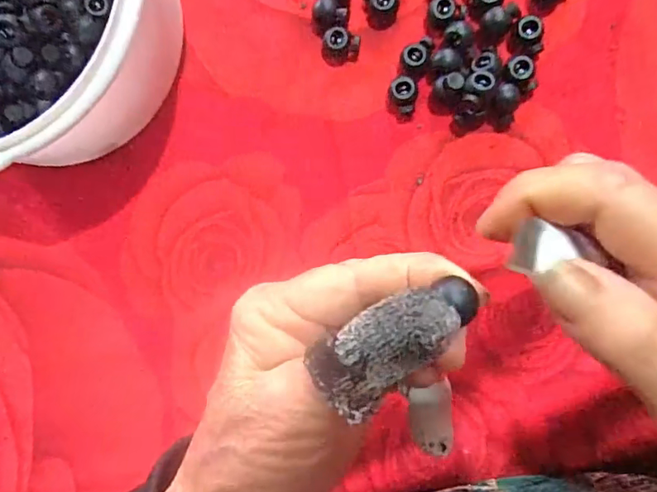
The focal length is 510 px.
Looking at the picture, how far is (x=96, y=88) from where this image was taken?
0.22 meters

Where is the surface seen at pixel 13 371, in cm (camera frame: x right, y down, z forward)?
(-18.1, 7.2, 29.8)

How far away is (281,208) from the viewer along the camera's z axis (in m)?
0.28

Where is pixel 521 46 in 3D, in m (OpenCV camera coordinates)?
(0.099, -0.102, 0.255)

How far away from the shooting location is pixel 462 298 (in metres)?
0.15

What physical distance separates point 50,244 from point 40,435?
0.11 metres

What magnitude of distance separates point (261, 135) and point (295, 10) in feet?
0.23

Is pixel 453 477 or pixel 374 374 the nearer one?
pixel 374 374

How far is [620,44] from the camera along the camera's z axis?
24.8cm

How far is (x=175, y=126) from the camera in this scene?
0.29 metres

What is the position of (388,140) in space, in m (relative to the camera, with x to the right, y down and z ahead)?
(0.032, -0.056, 0.268)

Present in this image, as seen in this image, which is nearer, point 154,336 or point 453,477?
point 453,477

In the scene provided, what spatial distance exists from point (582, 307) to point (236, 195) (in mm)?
196

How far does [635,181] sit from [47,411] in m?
0.31

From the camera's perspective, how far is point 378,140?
0.27 meters

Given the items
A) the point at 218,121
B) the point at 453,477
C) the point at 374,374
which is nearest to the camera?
the point at 374,374

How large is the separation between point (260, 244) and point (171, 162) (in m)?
0.07

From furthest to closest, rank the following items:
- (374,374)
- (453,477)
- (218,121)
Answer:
(218,121)
(453,477)
(374,374)

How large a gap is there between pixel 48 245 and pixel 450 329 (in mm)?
258

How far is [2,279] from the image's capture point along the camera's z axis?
12.00 inches

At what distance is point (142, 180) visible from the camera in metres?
0.29

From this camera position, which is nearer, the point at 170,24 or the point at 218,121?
the point at 170,24

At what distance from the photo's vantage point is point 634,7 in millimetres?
246
